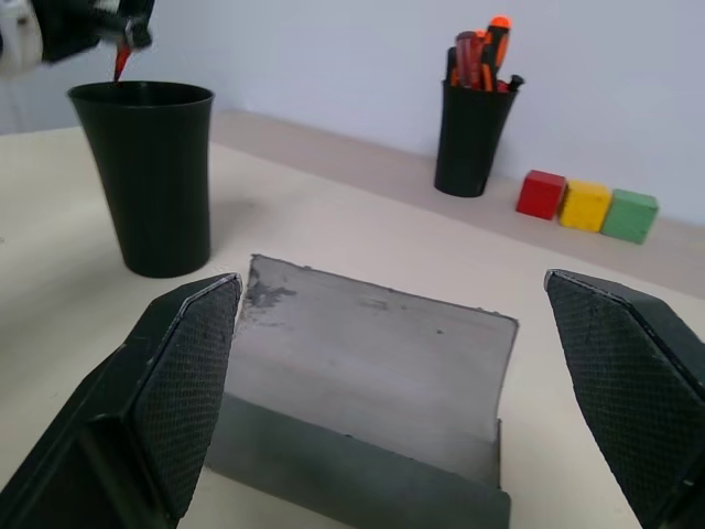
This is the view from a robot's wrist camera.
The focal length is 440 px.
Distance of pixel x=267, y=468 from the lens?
16.5 cm or so.
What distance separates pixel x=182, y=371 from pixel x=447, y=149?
Estimated: 45.2 cm.
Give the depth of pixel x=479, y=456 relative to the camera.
18.2 cm or so.
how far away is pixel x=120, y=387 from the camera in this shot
Estimated at 5.8 cm.
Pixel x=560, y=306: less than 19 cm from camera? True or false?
True.
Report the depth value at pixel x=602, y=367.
Somewhere near 7.8 cm.
